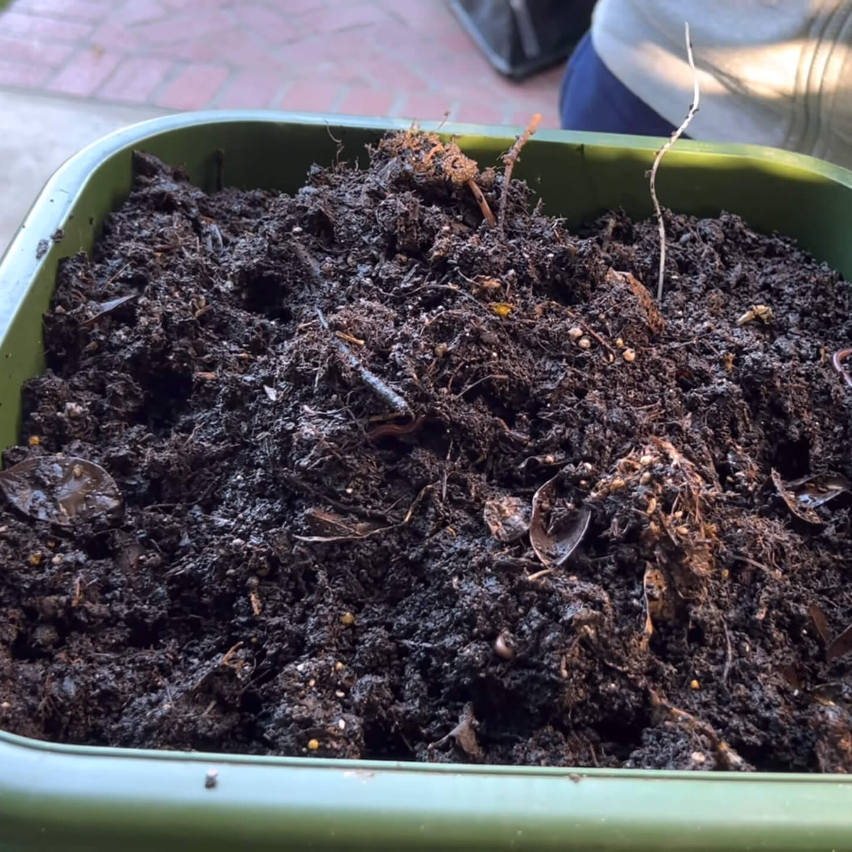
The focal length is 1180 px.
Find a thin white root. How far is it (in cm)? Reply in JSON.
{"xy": [663, 152], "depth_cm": 54.8}
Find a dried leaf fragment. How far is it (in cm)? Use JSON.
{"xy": [59, 489], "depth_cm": 42.7}
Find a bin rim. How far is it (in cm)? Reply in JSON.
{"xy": [345, 793], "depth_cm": 31.4}
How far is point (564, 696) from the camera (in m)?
0.376
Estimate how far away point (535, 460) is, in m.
0.437
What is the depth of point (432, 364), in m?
0.444
